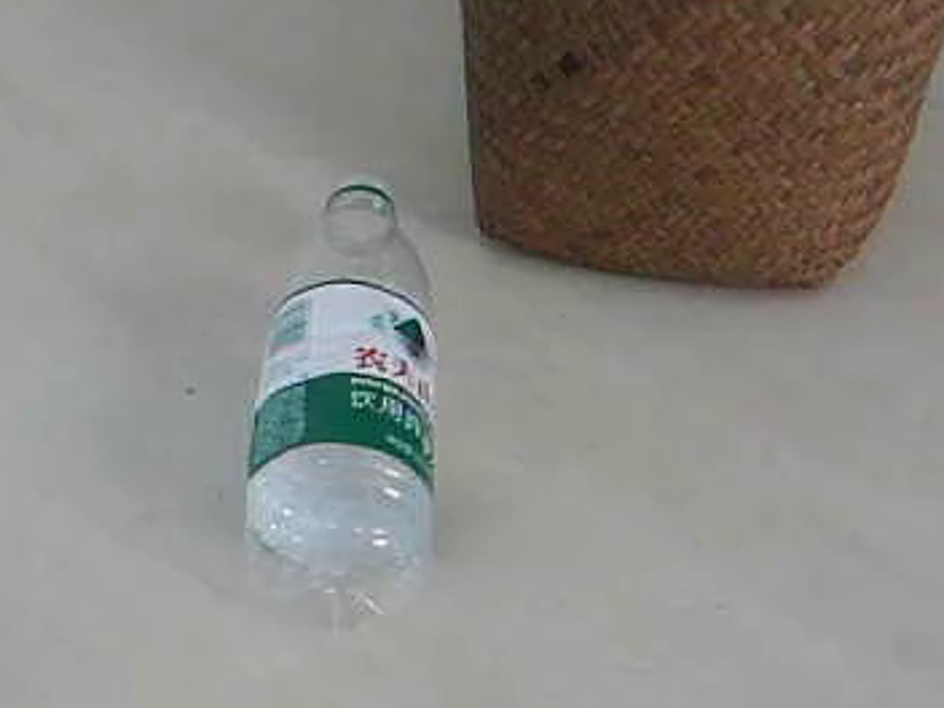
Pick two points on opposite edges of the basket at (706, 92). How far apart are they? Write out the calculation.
Actual span: about 17.8 cm
Edge pixels: (467, 108), (921, 108)
Span in the image = 921 - 467 = 454 px
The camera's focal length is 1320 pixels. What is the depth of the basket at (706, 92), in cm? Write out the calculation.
Distance from the camera = focal length * actual span / span in the image = 1320 * 17.8 / 454 = 51.8 cm
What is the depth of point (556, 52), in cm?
49.9
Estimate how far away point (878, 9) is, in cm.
47.4
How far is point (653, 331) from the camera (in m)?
0.555
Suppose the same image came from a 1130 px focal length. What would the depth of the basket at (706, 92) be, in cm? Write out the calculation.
Distance from the camera = focal length * actual span / span in the image = 1130 * 17.8 / 454 = 44.3 cm
